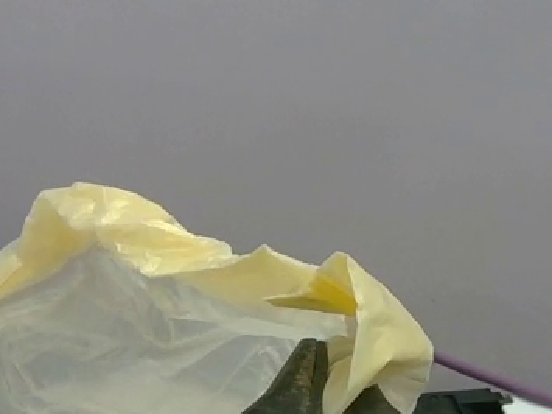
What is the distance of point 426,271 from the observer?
0.71 metres

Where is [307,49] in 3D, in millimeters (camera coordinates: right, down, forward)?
(32, -149, 659)

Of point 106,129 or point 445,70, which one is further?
point 106,129

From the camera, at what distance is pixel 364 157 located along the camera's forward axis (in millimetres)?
683

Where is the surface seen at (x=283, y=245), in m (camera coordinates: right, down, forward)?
(0.010, 0.043, 0.740)

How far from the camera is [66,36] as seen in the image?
2.326 ft

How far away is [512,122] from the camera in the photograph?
0.64 metres

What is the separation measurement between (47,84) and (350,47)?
319 millimetres

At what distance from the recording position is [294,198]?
0.72 m

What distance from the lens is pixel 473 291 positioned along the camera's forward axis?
704 millimetres

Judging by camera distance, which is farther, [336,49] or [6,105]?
[6,105]

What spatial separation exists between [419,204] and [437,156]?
0.05 m

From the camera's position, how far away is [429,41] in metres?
0.63

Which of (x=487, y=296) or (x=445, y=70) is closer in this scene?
(x=445, y=70)

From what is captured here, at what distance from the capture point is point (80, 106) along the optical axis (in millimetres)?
735

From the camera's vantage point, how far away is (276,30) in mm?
660

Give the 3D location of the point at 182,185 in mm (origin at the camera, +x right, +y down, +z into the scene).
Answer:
(-98, -21, 743)

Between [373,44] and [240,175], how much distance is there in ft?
0.63

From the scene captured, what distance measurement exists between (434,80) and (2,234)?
0.53 metres

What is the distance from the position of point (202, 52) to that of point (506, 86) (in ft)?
0.97
